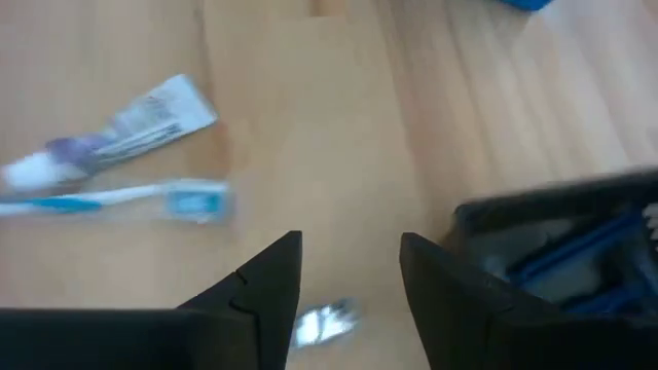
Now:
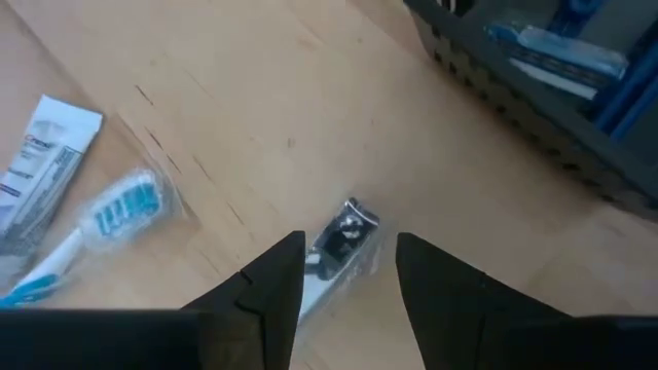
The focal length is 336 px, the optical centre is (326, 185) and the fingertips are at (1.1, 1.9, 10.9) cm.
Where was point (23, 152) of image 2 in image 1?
[144, 107]
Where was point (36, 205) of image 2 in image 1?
[129, 149]
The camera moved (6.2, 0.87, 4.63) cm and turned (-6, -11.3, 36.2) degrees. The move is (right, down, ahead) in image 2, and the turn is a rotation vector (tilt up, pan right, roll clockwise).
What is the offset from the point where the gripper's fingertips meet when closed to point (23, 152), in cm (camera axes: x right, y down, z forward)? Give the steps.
Match in image 1: (144, 107)
Lens distortion: small
With the camera's turn undone = (144, 107) rotated by (6, 11.3, -36.2) degrees = (197, 175)
Shift in x = 197 − 23 = 174 px
Pixels from centre = 197 − 326 = -129 px
Depth = (focal length × move right − pixels from centre × move ahead) ÷ shift = (336 × 6.2 − (-129) × 4.63) ÷ 174 = (2083.2 − (-597.27)) ÷ 174 = 2680.47 ÷ 174 = 15.4 cm
Right of the camera ≈ -14.1 cm
Down from the camera ≈ -1.5 cm
From the fingertips = (right, down, depth) − fingertips = (-14.1, -1.5, 15.4) − (1.1, 1.9, 10.9) = (-15.2, -3.4, 4.5) cm
Is that point where the fingertips would close? no
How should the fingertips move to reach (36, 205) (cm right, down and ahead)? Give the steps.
Match in image 1: (129, 149)
Lens distortion: small
With the camera's turn undone = (129, 149) rotated by (6, 11.3, -36.2) degrees = (211, 214)
Shift in x = 211 − 36 = 175 px
Pixels from centre = 211 − 326 = -115 px
Depth = (focal length × move right − pixels from centre × move ahead) ÷ shift = (336 × 6.2 − (-115) × 4.63) ÷ 175 = (2083.2 − (-532.45)) ÷ 175 = 2615.65 ÷ 175 = 14.9 cm
Right of the camera ≈ -13.1 cm
Down from the camera ≈ 0.9 cm
From the fingertips = (right, down, depth) − fingertips = (-13.1, 0.9, 14.9) − (1.1, 1.9, 10.9) = (-14.2, -1.0, 4.0) cm
Is that point where the fingertips would close? no
